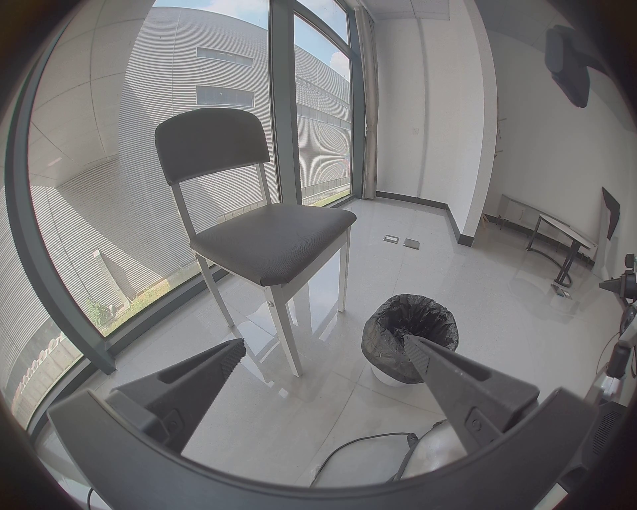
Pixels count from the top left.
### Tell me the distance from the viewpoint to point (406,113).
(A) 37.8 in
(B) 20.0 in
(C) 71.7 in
(C)

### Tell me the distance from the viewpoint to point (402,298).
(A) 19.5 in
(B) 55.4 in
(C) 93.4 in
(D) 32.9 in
(A)

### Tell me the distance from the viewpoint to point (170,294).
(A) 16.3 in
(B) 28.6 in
(B)

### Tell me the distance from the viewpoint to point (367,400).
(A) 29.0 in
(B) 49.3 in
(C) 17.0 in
(C)

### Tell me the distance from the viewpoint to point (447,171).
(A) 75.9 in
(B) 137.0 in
(A)

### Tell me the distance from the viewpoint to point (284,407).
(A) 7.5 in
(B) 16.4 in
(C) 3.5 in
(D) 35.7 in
(B)

